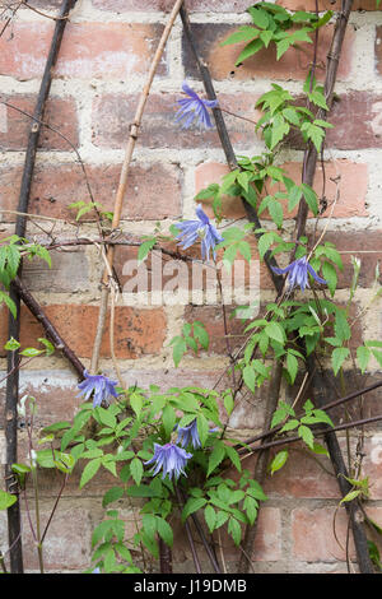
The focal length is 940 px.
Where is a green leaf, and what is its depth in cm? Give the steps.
Pixel: (241, 36)
Endpoints: (220, 43), (257, 29)
Apparent span = sqrt((257 - 220)^2 + (43 - 29)^2) = 40 px
Real span ≈ 5.0 cm
Distance from the camera = focal length * real span / apparent span = 940 * 5.0 / 40 = 117.5 cm
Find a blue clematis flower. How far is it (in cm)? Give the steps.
Pixel: (199, 233)
Endpoints: (189, 221), (214, 258)
Apparent span = sqrt((214 - 189)^2 + (258 - 221)^2) = 45 px
Real span ≈ 5.4 cm
Distance from the camera = focal length * real span / apparent span = 940 * 5.4 / 45 = 112.8 cm
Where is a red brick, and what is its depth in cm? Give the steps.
Pixel: (293, 171)
Endpoints: (195, 185), (367, 189)
Apparent span = sqrt((367 - 195)^2 + (189 - 185)^2) = 172 px
Real span ≈ 22.2 cm
Distance from the camera = focal length * real span / apparent span = 940 * 22.2 / 172 = 121.3 cm
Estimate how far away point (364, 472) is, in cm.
120.5
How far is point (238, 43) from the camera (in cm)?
121.6
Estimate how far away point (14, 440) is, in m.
1.182
